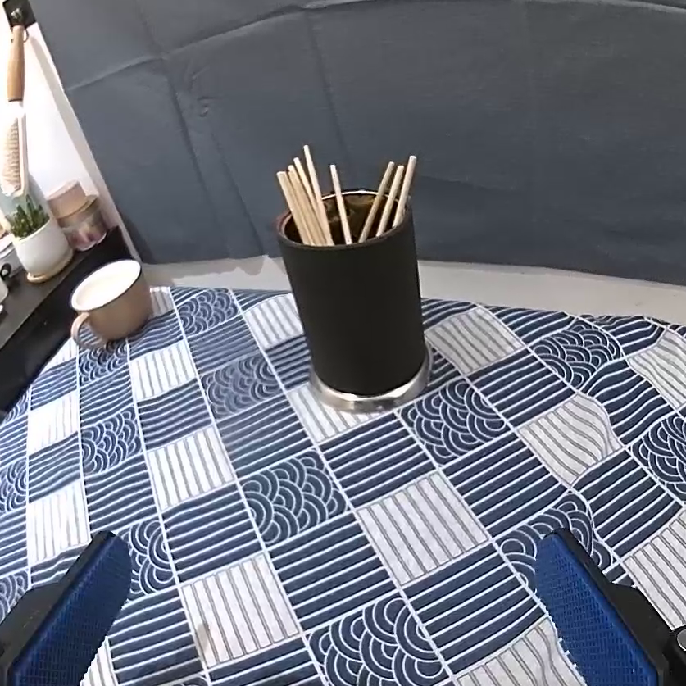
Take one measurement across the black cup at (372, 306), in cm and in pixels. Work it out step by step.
Real span ≈ 9.7 cm
Edges: (299, 315), (419, 301)
Apparent span = √((419 − 299)² + (315 − 301)²) = 121 px
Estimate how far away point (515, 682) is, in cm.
26.3
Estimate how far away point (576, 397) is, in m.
0.404
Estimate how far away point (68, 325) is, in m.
0.646
